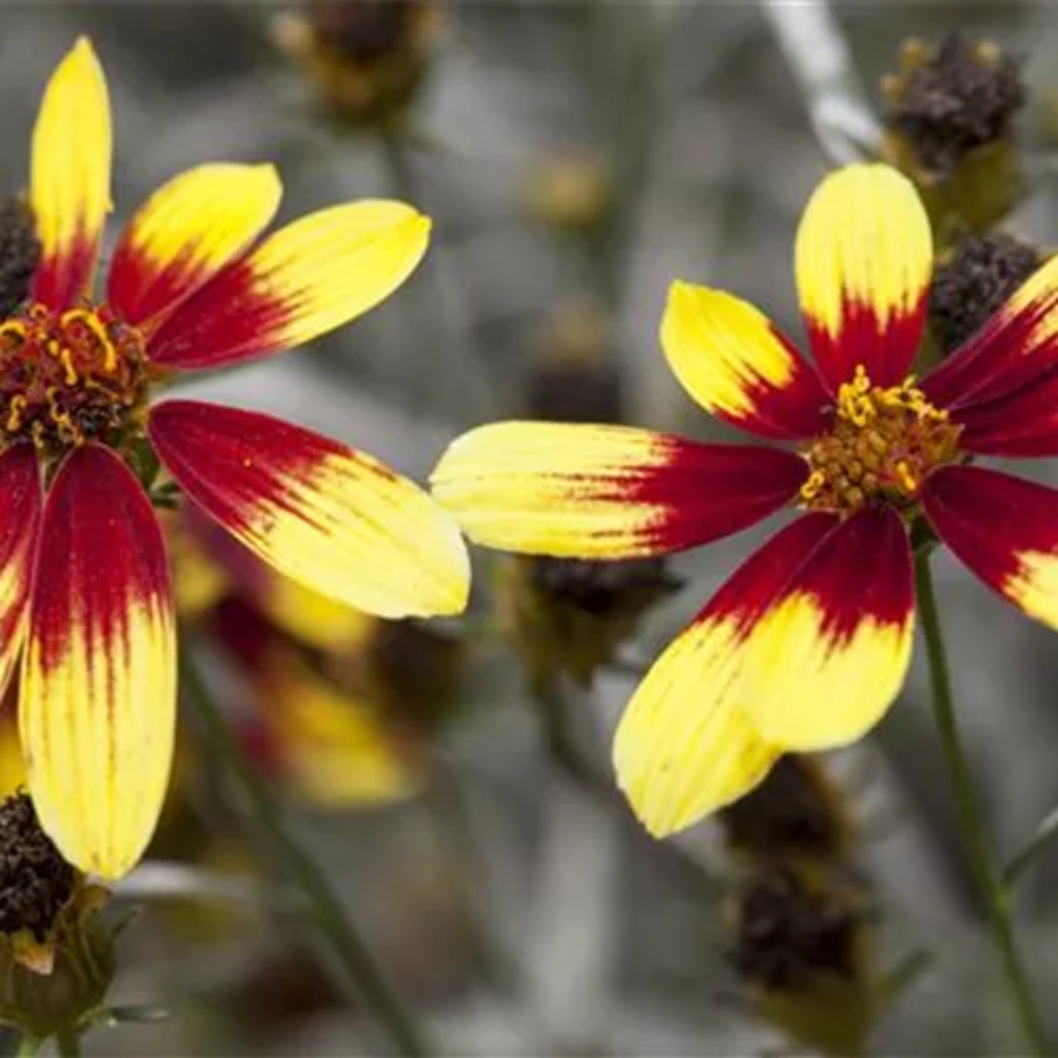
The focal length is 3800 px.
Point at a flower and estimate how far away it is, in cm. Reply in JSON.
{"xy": [318, 673], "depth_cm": 24.1}
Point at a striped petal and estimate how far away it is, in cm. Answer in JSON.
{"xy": [100, 665], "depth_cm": 16.4}
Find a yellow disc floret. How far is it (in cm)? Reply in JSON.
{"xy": [877, 447], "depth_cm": 17.0}
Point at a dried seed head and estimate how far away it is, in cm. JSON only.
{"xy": [955, 100], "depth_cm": 19.3}
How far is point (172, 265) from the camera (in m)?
0.183
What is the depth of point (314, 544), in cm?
16.7
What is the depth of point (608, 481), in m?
0.167
